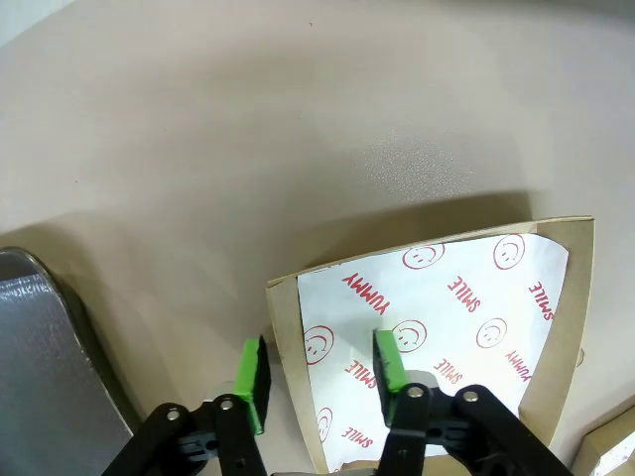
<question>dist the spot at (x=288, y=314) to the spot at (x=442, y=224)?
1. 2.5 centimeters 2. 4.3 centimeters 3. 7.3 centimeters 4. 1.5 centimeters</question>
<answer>3</answer>
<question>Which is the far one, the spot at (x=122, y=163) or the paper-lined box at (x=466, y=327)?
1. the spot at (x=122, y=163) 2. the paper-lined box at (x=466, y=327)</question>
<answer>2</answer>
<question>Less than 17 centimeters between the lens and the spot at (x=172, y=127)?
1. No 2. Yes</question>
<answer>2</answer>
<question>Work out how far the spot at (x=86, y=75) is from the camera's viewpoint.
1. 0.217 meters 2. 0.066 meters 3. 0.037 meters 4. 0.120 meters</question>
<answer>4</answer>
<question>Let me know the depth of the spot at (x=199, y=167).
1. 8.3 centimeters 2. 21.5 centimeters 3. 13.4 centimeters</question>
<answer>3</answer>
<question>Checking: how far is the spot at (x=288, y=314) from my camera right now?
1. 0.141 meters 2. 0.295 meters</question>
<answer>1</answer>
